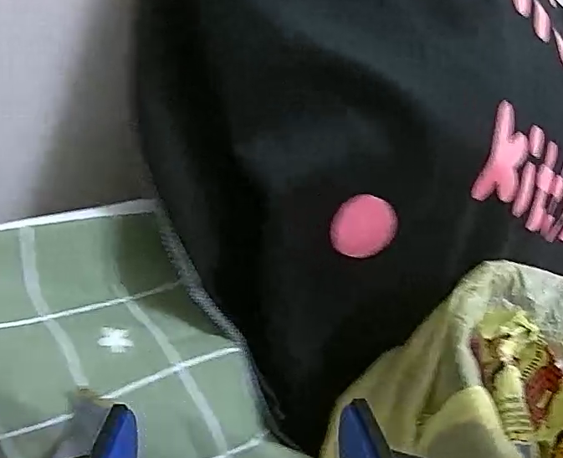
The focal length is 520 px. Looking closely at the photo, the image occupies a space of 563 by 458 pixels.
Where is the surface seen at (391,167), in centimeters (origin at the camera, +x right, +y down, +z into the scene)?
(5.6, -3.2, 25.6)

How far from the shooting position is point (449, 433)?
215 mm

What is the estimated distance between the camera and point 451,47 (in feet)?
0.836

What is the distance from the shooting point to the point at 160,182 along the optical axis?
235 millimetres

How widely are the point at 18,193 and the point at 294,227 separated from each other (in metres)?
0.149

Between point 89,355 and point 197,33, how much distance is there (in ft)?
0.503

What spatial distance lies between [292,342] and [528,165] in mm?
208

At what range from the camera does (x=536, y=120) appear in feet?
1.083

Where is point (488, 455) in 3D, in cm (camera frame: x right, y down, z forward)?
(9.4, 9.7, 19.9)

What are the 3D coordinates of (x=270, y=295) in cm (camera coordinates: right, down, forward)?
(-0.5, 3.3, 25.9)

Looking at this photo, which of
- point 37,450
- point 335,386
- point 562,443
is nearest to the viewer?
point 37,450

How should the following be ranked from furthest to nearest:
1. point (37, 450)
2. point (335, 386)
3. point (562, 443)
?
point (335, 386), point (562, 443), point (37, 450)

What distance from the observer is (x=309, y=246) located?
25.5cm

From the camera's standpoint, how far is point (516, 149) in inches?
12.27

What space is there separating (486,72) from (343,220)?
0.127 metres

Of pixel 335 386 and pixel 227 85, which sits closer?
pixel 227 85

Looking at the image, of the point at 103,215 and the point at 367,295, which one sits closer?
the point at 103,215

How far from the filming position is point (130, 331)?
0.240 m

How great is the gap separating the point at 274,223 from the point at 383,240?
0.227 feet

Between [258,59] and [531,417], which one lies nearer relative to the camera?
[258,59]

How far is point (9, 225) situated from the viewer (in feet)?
0.745

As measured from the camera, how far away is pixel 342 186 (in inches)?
9.74

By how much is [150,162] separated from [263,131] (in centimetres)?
5.5
